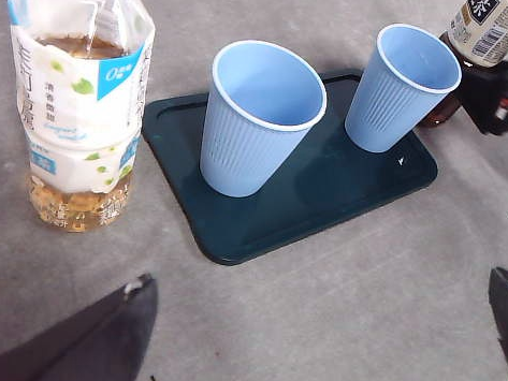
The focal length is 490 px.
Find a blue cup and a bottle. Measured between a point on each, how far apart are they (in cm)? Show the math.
Blue cup: at (414, 70), depth ≈ 48.3 cm
Bottle: at (82, 27), depth ≈ 22.0 cm
Offset across the image ≈ 20.0 cm
Depth offset = 48.3 - 22.0 = 26.3 cm
Distance = sqrt(offset across the image^2 + depth offset^2) = sqrt(20.0^2 + 26.3^2) = 33.0 cm
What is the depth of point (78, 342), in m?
0.09
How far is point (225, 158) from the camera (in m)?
0.36
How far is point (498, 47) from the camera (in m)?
0.46
